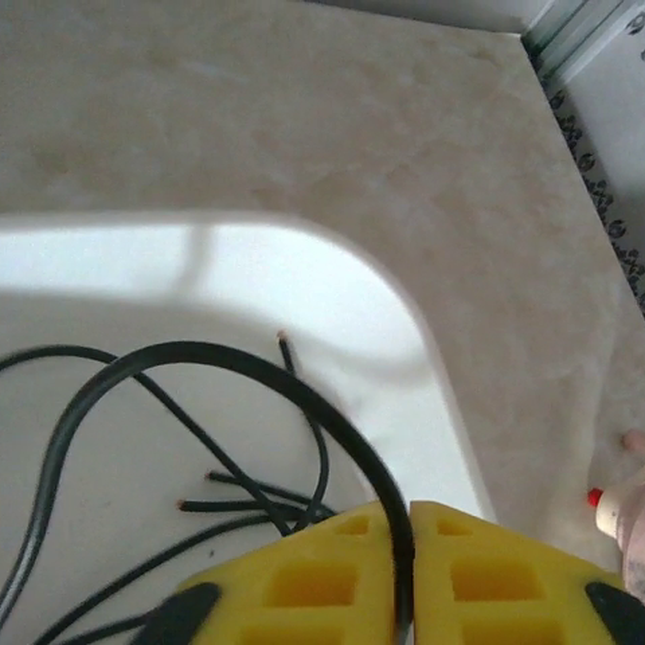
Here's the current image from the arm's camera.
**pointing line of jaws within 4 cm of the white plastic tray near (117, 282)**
No

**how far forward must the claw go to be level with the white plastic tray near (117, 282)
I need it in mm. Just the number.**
95

